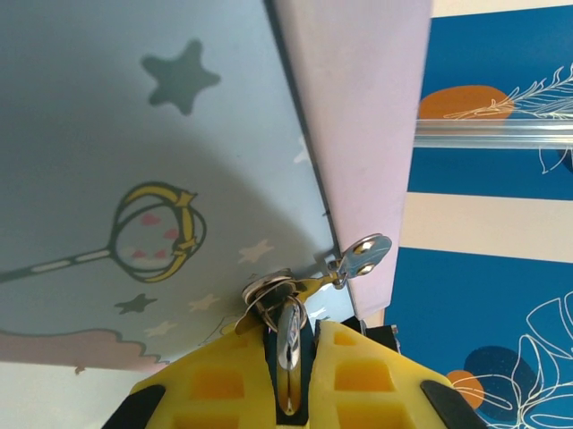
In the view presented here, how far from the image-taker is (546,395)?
0.537m

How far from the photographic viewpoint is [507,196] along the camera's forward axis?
2.101 feet

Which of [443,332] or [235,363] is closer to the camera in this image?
[235,363]

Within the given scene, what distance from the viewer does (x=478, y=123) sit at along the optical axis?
66.4 cm

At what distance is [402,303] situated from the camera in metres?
0.628

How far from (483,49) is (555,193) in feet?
1.008

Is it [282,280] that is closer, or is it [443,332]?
[282,280]

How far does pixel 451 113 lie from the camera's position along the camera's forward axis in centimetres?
65.8

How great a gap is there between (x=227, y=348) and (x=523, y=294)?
66.2 centimetres

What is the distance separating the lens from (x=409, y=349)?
0.603 metres

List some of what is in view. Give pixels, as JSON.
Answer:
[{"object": "spare silver key", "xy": [366, 255]}, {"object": "key ring", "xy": [269, 291]}]

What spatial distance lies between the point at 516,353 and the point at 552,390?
65mm

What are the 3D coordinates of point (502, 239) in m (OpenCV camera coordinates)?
(0.383, 0.047, 0.621)

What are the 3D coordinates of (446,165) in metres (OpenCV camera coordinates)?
(0.312, -0.092, 0.687)

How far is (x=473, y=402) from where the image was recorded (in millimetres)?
557

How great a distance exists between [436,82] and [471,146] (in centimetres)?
17.4

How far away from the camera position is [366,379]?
7.1 centimetres

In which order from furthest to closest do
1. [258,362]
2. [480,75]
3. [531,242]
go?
[531,242] > [480,75] > [258,362]
